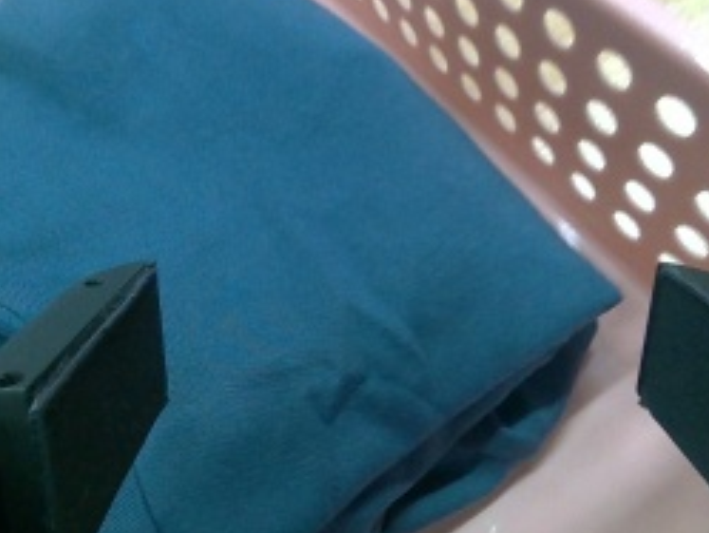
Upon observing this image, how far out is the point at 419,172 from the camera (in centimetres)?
14.0

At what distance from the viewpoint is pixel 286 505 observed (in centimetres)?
12.2

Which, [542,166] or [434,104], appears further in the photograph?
[542,166]

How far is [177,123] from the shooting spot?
0.544ft

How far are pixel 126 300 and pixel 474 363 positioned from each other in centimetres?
7.3

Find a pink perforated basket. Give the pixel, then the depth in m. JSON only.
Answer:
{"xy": [659, 129], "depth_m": 0.121}

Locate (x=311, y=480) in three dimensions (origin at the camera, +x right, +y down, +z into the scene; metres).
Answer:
(-0.008, 0.042, 0.123)

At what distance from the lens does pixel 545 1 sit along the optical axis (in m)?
0.12

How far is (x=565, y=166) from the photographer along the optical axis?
0.16m

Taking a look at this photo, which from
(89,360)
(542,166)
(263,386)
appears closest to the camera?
(89,360)

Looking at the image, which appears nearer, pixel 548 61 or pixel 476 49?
pixel 548 61

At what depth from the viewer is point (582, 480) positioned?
0.521 feet

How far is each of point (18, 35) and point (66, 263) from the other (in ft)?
0.23

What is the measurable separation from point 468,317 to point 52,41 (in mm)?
138

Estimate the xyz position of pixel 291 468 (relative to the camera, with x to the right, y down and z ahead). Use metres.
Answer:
(-0.012, 0.040, 0.123)

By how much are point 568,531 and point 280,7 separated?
15.4 cm

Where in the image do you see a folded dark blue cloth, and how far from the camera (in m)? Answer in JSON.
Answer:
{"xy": [217, 200], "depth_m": 0.156}

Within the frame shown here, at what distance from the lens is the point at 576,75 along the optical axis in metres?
0.13

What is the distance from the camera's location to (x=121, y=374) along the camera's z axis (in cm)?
8.1
